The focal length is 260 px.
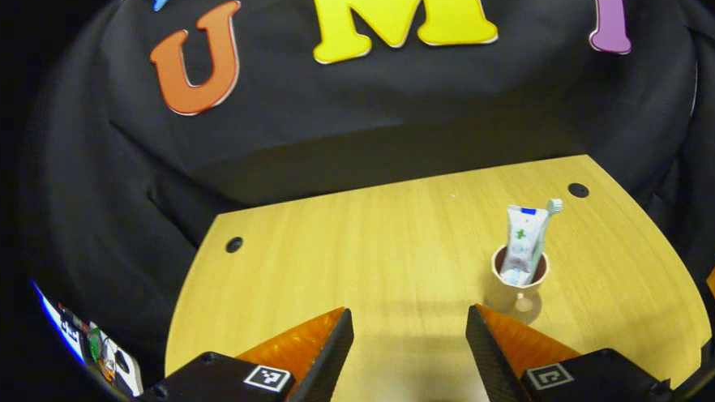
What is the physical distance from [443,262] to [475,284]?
59 millimetres

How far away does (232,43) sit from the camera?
28.2 centimetres

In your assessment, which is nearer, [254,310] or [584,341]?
[584,341]

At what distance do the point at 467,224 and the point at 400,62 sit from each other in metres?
0.29

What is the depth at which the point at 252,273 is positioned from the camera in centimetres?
41.5

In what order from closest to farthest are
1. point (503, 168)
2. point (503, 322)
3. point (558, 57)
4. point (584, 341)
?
point (503, 322)
point (584, 341)
point (558, 57)
point (503, 168)

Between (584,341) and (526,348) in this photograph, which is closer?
(526,348)

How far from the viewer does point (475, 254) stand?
0.32 m

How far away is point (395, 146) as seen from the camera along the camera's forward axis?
0.42m

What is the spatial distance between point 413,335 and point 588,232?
0.31m

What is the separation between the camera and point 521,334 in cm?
8.5

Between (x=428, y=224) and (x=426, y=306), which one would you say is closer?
(x=426, y=306)

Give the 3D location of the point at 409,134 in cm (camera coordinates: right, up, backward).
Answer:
(8.2, 12.3, -40.0)

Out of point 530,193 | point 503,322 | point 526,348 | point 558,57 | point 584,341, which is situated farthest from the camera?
point 530,193

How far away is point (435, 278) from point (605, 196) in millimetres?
361

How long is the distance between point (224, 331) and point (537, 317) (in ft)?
1.50

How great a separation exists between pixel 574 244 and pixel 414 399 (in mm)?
319

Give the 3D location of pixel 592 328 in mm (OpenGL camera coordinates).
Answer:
(258, -174, -165)

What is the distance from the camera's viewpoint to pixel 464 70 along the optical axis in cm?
29.9

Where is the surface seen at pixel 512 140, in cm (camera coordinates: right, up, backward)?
(27.2, 12.7, -38.6)

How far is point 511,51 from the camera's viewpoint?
0.27 metres

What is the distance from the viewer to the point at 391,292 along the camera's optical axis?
0.32 meters

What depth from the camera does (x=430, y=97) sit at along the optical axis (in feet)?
1.12
